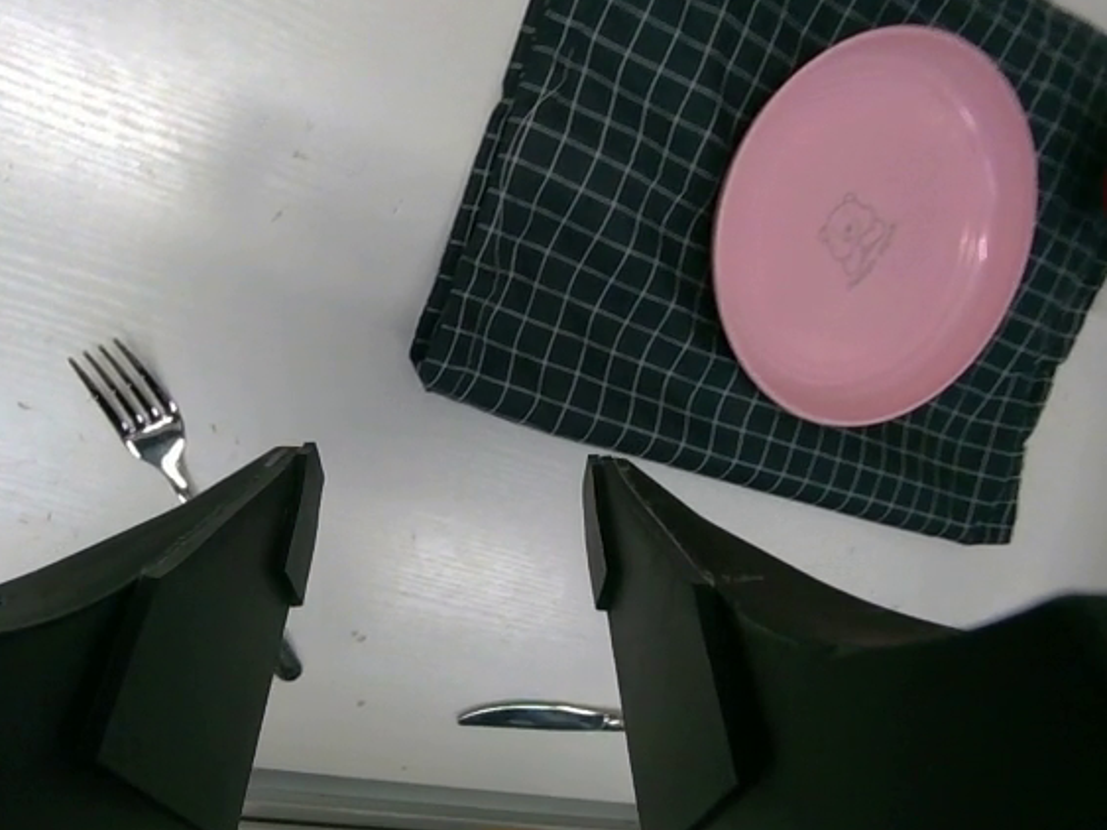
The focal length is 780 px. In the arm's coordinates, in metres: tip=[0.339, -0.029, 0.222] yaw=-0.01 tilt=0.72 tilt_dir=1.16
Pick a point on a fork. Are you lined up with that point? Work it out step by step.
Fork: at (130, 396)
Where the gripper would land, going straight down: (318, 316)
Gap right in the image ≈ -0.081 m
Gap up in the image ≈ -0.030 m
Image right, in the arm's axes = (cos(yaw), sin(yaw)) = (cos(-0.01), sin(-0.01)) = (1.000, -0.010)
Image up, in the arm's axes = (-sin(yaw), cos(yaw)) = (0.010, 1.000)
Move = gap right * image right + gap up * image up = -0.081 * (1.000, -0.010) + (-0.030) * (0.010, 1.000) = (-0.081, -0.029) m
New position = tip + move = (0.339, -0.029) + (-0.081, -0.029) = (0.258, -0.058) m
Distance to move = sqrt((-0.081)^2 + (-0.029)^2) = 0.086 m
Lined up (within 0.02 m)? 0.086 >= 0.02, so no
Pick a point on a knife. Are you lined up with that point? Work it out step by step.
Knife: at (514, 714)
Where the gripper would land, going straight down: (318, 316)
Gap right in the image ≈ 0.098 m
Gap up in the image ≈ -0.231 m
Image right, in the arm's axes = (cos(yaw), sin(yaw)) = (cos(-0.01), sin(-0.01)) = (1.000, -0.010)
Image up, in the arm's axes = (-sin(yaw), cos(yaw)) = (0.010, 1.000)
Move = gap right * image right + gap up * image up = 0.098 * (1.000, -0.010) + (-0.231) * (0.010, 1.000) = (0.096, -0.232) m
New position = tip + move = (0.339, -0.029) + (0.096, -0.232) = (0.435, -0.261) m
Distance to move = sqrt(0.096^2 + (-0.232)^2) = 0.251 m
Lined up (within 0.02 m)? 0.251 >= 0.02, so no
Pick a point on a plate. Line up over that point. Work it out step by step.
Plate: at (877, 207)
Where the gripper would land, going straight down: (318, 316)
Gap right in the image ≈ 0.295 m
Gap up in the image ≈ 0.048 m
Image right, in the arm's axes = (cos(yaw), sin(yaw)) = (cos(-0.01), sin(-0.01)) = (1.000, -0.010)
Image up, in the arm's axes = (-sin(yaw), cos(yaw)) = (0.010, 1.000)
Move = gap right * image right + gap up * image up = 0.295 * (1.000, -0.010) + 0.048 * (0.010, 1.000) = (0.295, 0.045) m
New position = tip + move = (0.339, -0.029) + (0.295, 0.045) = (0.634, 0.016) m
Distance to move = sqrt(0.295^2 + 0.045^2) = 0.298 m
Lined up before moving (within 0.02 m)? 0.298 >= 0.02, so no
